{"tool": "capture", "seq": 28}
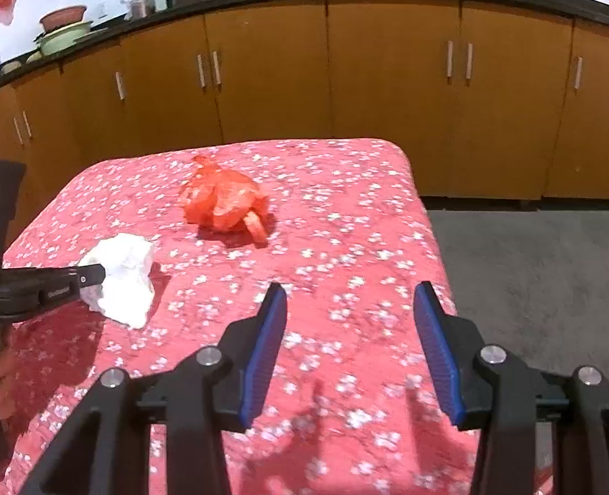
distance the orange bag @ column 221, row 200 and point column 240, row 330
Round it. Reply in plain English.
The orange bag @ column 221, row 200 and point column 240, row 330 sit about 21 centimeters from each other.
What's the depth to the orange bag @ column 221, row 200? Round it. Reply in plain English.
Looking through the camera, the orange bag @ column 221, row 200 is about 29 centimeters away.
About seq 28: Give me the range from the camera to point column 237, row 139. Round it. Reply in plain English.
By my estimate, point column 237, row 139 is 110 centimeters from the camera.
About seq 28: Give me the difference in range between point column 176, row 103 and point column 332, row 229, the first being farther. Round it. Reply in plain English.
Along the optical axis, point column 176, row 103 lies beyond point column 332, row 229 by 74 centimeters.
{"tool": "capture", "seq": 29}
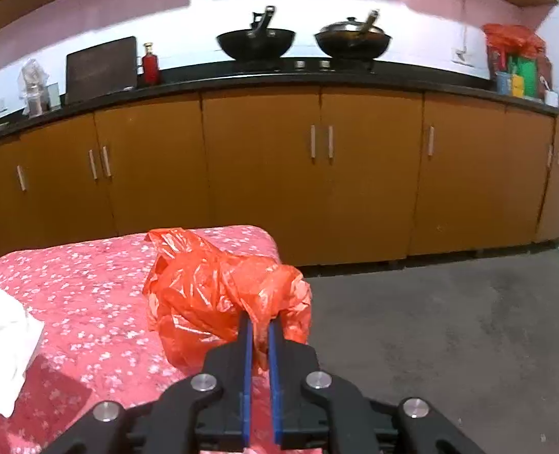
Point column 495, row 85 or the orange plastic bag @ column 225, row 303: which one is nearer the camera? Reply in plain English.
Of point column 495, row 85 and the orange plastic bag @ column 225, row 303, the camera is closer to the orange plastic bag @ column 225, row 303.
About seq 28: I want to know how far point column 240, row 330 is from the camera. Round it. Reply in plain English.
In camera coordinates, point column 240, row 330 has a depth of 9 centimeters.
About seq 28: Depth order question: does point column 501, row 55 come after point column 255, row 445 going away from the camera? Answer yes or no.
yes
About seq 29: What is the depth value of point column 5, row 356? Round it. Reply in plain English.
Relative to the camera, point column 5, row 356 sits at a depth of 14 centimeters.
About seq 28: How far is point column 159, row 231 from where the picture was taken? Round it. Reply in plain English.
The image puts point column 159, row 231 at a depth of 35 centimeters.
